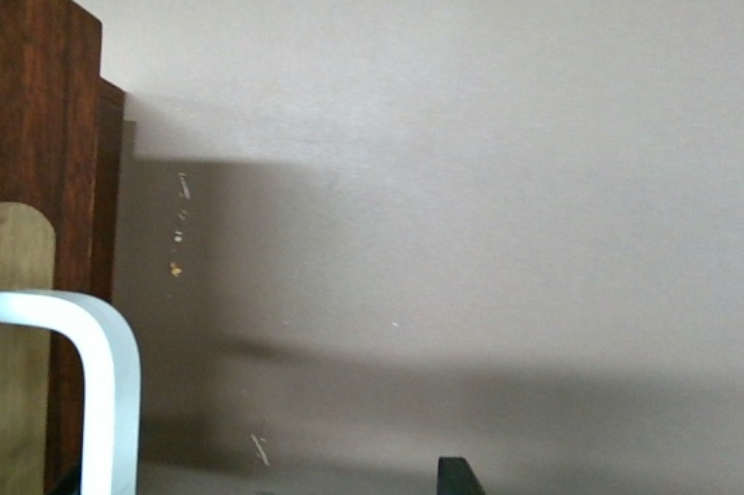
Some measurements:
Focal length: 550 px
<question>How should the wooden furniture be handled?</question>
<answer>Gently, without scraping its surface</answer>
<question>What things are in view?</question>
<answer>Pale wall, dark wood furniture, curved white bar, lighter wood piece, small black object</answer>
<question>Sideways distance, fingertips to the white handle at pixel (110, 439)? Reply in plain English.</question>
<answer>The left/right displacement of the white handle at pixel (110, 439) relative to the tool tip is 1.4 inches left.</answer>
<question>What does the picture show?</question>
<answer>A plain, pale wall with shadows and chipped marks, with dark reddish-brown wood and a curved white bar at the left.</answer>
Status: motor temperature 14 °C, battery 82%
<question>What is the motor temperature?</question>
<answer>14 °C</answer>
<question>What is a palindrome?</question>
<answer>A palindrome is a word or phrase that reads the same forwards and backwards.</answer>
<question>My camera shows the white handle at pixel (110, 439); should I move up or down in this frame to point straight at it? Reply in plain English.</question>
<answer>In the gripper's camera frame, the direction toward the white handle at pixel (110, 439) is up.</answer>
